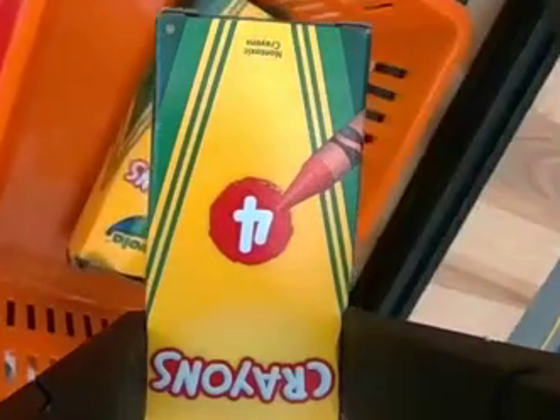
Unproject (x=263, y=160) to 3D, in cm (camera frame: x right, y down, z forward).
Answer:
(-0.3, -0.8, 9.3)

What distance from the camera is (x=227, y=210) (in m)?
0.092

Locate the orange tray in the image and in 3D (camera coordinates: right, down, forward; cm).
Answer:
[398, 41], at (3.5, -5.0, 17.5)

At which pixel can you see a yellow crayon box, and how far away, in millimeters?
(246, 244), 93 millimeters

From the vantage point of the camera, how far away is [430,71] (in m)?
0.168

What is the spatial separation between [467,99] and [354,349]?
17.0 centimetres

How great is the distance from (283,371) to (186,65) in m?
0.054

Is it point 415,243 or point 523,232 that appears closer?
point 415,243

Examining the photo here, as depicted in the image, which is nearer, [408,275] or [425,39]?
[425,39]

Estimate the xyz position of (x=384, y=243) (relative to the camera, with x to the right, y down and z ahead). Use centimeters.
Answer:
(4.5, 1.5, 25.1)

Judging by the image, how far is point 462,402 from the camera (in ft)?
0.226

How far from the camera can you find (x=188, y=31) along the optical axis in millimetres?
91

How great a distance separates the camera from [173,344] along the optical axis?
9.1 cm

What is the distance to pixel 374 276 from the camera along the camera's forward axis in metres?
0.251

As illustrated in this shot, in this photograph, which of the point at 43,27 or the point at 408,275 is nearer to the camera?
the point at 43,27

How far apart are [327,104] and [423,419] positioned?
0.050 metres

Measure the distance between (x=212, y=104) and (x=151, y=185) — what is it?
17mm

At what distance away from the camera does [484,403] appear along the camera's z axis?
0.215 feet

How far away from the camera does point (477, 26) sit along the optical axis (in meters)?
0.233
